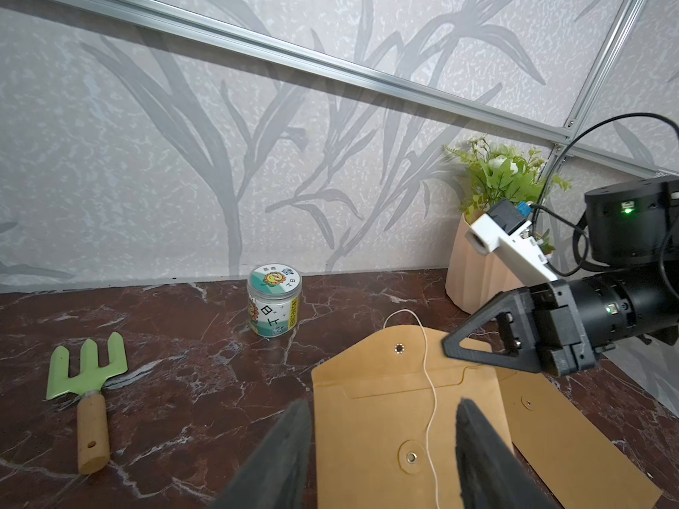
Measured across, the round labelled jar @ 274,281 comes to 7 centimeters.
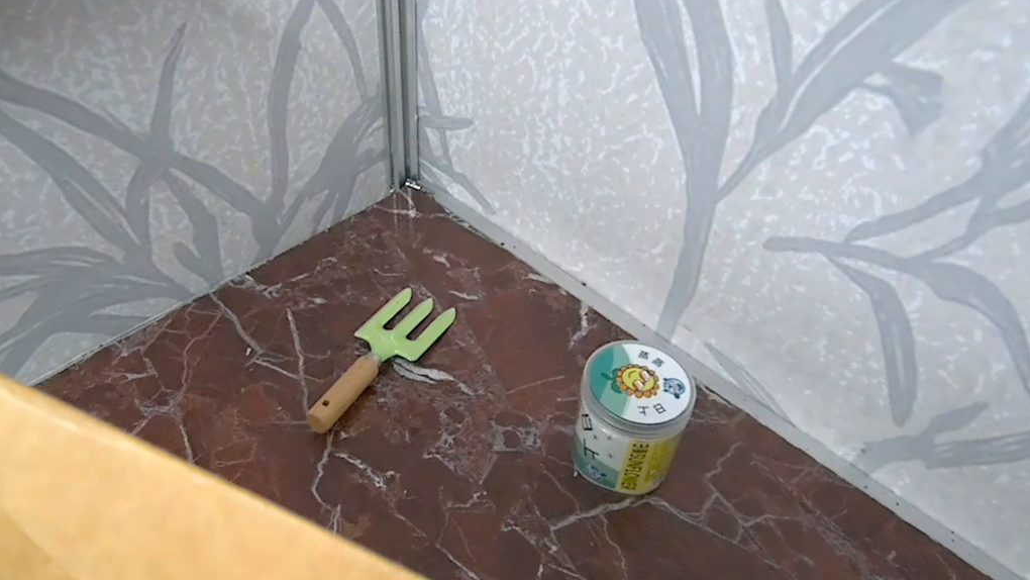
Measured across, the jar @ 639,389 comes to 8 centimeters.
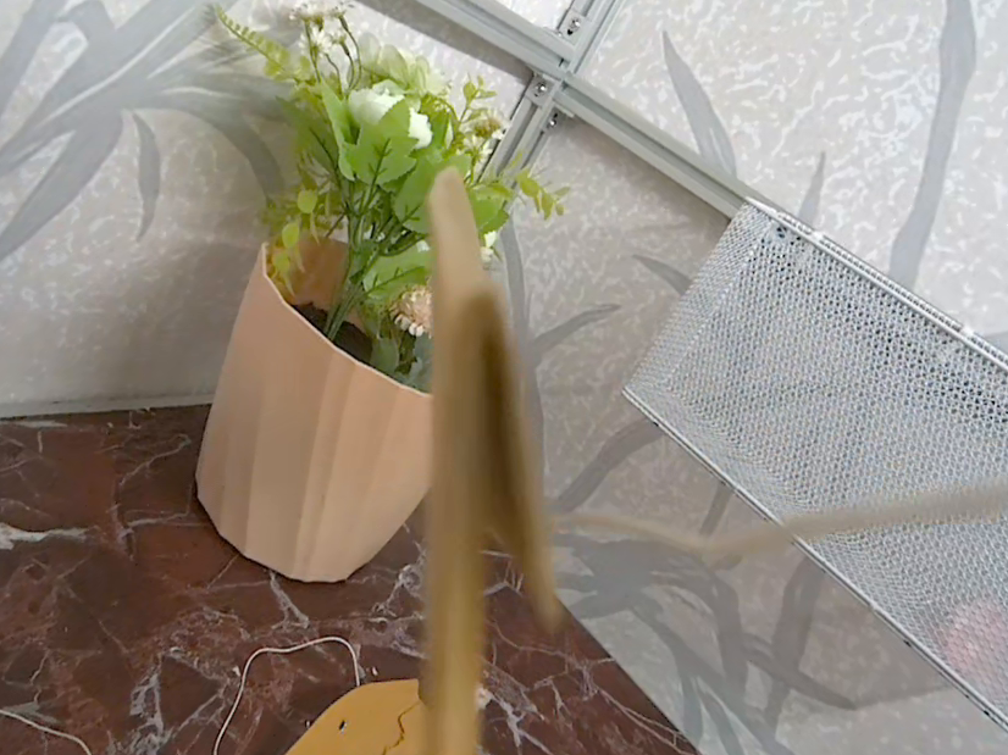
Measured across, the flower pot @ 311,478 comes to 16 centimeters.
